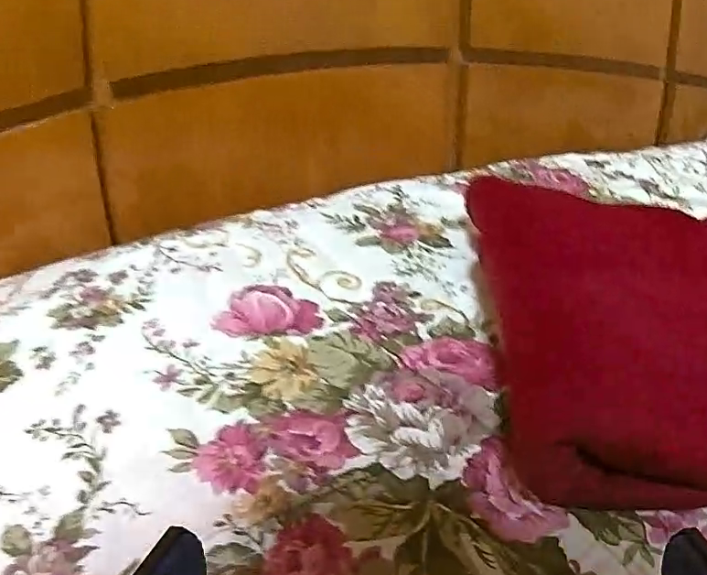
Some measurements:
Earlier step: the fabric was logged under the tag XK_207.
1. which one is more distant point (512,132) or the red cloth at (672,352)
point (512,132)
2. How far off is point (401,436) from whoever took this picture in metres? Just the number.
0.245
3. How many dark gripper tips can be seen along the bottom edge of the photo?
Two
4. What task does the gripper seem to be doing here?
Probably folding or picking up cloth
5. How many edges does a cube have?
Twelve
6. Find which of point (445,427) and point (196,210) lies farther from the camera.
point (196,210)
7. If I'm looking through this camera, how far away is point (533,33) in metres? Just the number.
0.627
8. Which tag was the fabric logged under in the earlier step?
XK_207
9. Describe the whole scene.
A folded piece of plain red fabric lies on the right side of a white surface covered with a floral pattern of pink, yellow and white flowers. Behind it is an orange-brown panelled surface with dark grooves. Two dark gripper tips show at the bottom edge.
